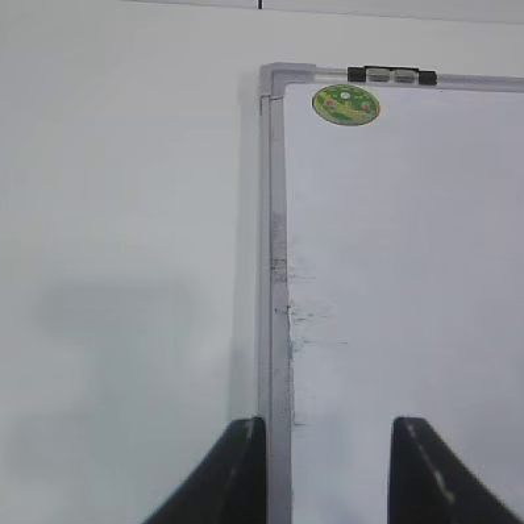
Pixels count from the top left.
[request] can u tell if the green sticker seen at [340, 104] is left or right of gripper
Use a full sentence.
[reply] For alignment with the green sticker seen at [340, 104], the direction of travel is right.
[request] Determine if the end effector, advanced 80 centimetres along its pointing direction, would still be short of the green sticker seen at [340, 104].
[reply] No
